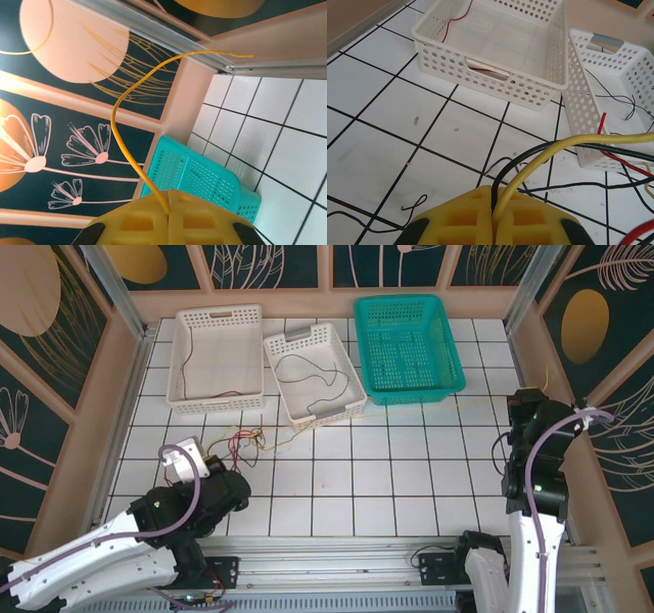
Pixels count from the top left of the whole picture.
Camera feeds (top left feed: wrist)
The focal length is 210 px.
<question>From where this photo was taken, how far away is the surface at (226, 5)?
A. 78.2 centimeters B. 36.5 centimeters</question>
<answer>B</answer>
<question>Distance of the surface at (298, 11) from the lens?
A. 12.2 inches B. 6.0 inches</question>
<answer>A</answer>
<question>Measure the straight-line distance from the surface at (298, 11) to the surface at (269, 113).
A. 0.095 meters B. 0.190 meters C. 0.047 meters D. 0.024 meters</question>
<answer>B</answer>
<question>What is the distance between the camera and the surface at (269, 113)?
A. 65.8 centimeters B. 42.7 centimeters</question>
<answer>B</answer>
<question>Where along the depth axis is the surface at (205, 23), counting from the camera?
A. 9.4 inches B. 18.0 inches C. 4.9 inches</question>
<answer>B</answer>
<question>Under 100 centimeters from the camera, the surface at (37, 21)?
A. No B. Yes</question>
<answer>B</answer>
